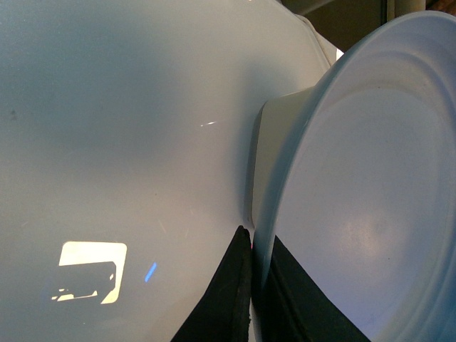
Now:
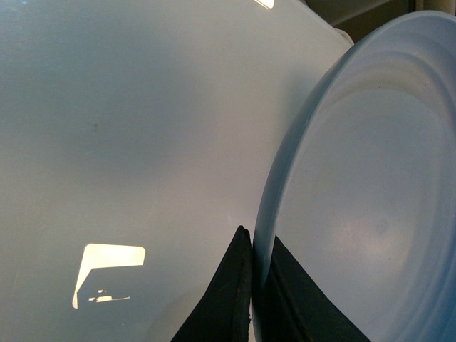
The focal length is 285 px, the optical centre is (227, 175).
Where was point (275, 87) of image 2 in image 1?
[227, 74]
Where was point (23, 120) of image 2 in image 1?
out of view
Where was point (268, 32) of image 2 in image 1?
[219, 15]
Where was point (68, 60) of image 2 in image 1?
out of view
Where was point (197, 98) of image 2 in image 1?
[135, 84]
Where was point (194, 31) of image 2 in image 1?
[132, 12]
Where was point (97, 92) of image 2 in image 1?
[13, 75]
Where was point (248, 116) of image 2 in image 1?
[195, 103]
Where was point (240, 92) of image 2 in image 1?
[186, 78]
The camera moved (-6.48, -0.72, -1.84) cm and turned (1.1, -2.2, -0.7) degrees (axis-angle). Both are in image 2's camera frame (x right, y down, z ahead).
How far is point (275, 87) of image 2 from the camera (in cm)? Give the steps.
In image 1: (227, 74)
Lens distortion: small
Without the rotation = (227, 74) rotated by (-1.1, 2.2, 0.7) degrees = (239, 80)
Shift in x = 239 - 275 = -36 px
Pixels from centre = 239 - 227 = 12 px
Depth = (focal length × move right - pixels from centre × move ahead) / shift = (285 × (-6.48) - 12 × (-1.84)) / (-36) = (-1846.8 - (-22.08)) / (-36) = -1824.72 / (-36) = 50.7 cm
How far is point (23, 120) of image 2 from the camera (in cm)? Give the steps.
In image 1: out of view, so can't triangulate
Depth ≈ 28.4 cm
